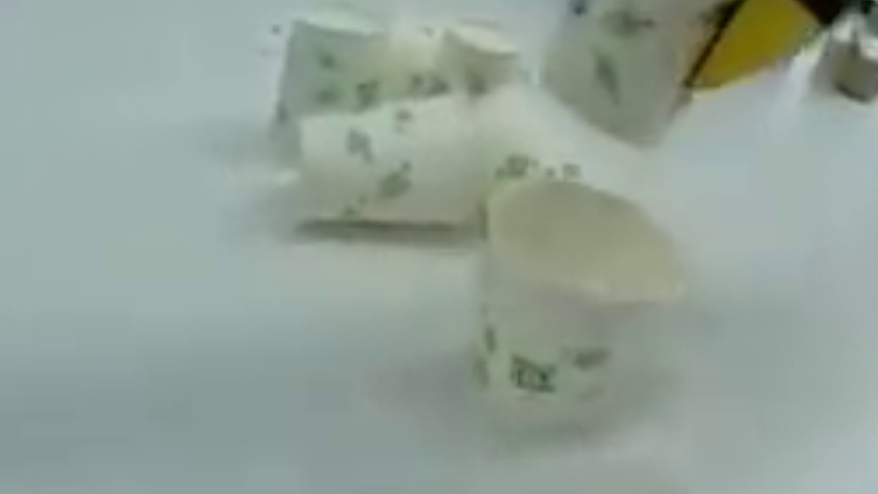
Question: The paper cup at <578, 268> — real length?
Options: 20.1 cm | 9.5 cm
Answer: 9.5 cm

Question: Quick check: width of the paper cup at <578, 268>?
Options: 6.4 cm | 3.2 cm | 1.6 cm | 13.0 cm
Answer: 6.4 cm

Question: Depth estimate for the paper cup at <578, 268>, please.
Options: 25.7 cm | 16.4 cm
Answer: 25.7 cm

